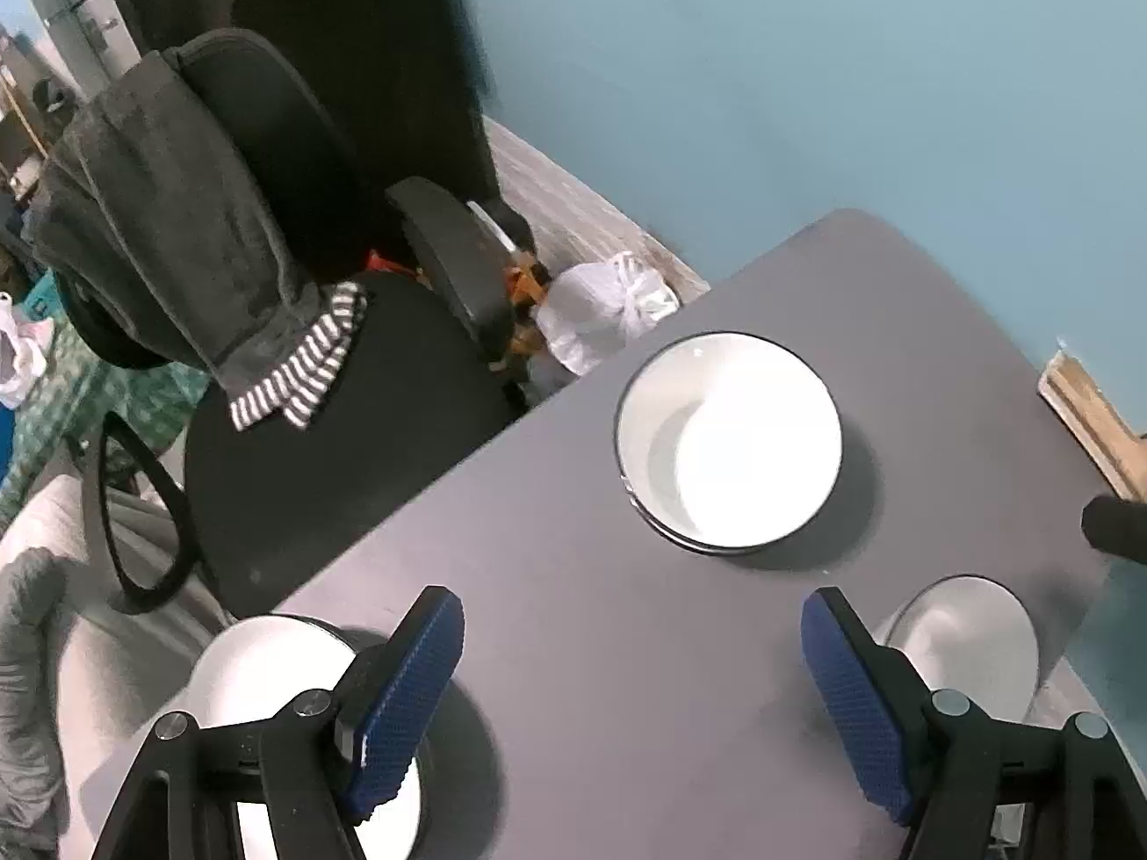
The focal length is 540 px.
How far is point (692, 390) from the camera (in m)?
0.278
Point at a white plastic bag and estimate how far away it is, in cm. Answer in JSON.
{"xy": [595, 307], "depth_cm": 73.8}
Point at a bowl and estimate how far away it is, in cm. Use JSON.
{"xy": [708, 457], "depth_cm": 27.5}
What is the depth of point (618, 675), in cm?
27.0
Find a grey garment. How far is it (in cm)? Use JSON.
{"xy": [210, 302], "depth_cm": 50.8}
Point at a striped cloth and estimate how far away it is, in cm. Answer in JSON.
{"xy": [298, 386], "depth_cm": 57.4}
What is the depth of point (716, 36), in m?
0.371
